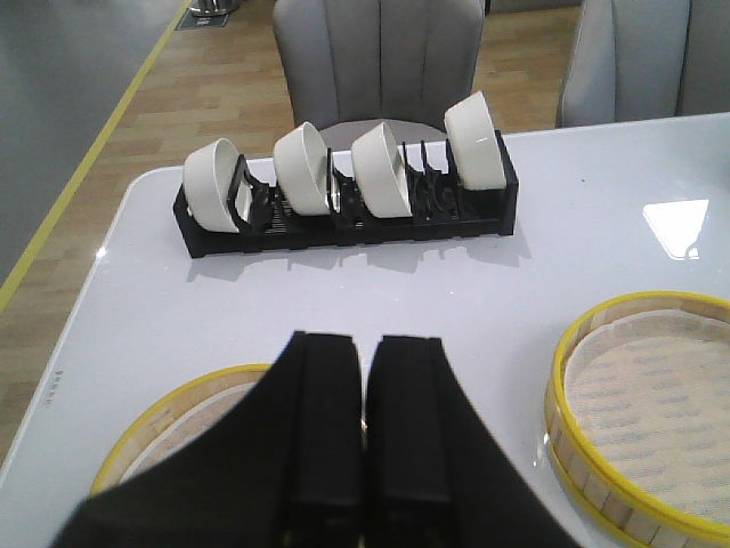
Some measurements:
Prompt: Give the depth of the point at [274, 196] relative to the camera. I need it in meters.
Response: 0.748 m

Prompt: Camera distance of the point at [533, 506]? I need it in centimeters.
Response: 7.1 cm

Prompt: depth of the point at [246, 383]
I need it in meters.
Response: 0.498 m

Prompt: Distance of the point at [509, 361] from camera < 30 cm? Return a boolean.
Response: false

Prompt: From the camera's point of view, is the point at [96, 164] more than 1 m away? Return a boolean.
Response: true

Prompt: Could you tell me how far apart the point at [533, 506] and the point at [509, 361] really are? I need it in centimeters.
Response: 49.9 cm

